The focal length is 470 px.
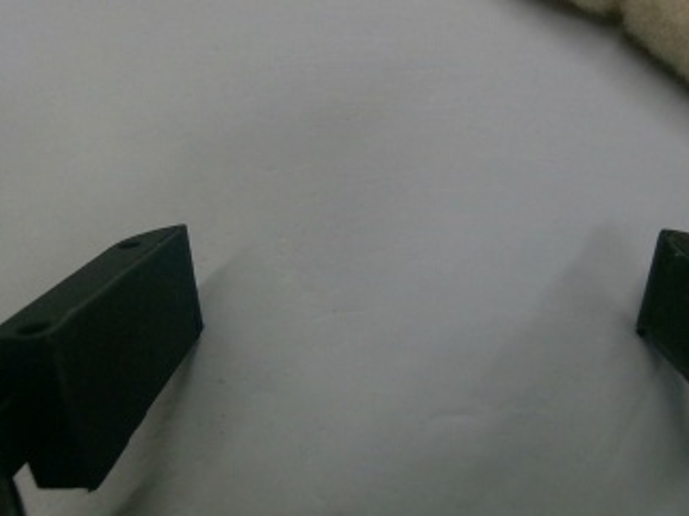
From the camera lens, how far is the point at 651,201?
0.11 meters

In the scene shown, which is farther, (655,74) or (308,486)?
(655,74)

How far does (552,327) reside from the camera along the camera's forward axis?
0.313 feet

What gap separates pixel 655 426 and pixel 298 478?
7.0 cm

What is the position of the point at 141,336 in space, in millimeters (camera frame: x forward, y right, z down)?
(75, -31, 12)

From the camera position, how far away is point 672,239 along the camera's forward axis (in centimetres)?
7.4

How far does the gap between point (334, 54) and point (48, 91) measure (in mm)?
76

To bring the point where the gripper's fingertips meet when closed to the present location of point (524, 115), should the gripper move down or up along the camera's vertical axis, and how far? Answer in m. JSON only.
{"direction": "up", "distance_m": 0.040}

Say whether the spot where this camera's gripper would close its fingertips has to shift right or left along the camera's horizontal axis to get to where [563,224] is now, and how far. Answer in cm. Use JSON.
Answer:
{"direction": "right", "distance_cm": 3.1}

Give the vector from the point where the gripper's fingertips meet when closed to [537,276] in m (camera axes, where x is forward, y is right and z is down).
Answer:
(-0.010, 0.022, 0.002)

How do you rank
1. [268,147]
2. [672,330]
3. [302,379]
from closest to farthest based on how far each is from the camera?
[672,330] → [302,379] → [268,147]

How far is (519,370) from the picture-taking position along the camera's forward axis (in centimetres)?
9.2

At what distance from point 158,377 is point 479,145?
0.09m

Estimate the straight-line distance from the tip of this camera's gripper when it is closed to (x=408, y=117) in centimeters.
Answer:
4.0

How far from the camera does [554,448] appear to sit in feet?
0.28

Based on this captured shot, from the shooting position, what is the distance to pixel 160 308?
0.08 metres

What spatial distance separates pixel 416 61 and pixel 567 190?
0.179ft

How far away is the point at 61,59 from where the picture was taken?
5.29 inches

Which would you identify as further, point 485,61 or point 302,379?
point 485,61

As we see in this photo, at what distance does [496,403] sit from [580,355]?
2.1 cm

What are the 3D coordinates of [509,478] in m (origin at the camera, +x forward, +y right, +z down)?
(0.084, 0.031, 0.041)

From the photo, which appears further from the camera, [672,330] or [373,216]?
[373,216]

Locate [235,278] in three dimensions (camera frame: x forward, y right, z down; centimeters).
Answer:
(10.5, -2.3, 0.4)

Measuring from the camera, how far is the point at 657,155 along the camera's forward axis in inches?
4.41

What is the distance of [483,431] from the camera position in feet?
0.29

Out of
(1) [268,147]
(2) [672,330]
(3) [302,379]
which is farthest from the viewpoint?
(1) [268,147]

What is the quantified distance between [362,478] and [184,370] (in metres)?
0.04
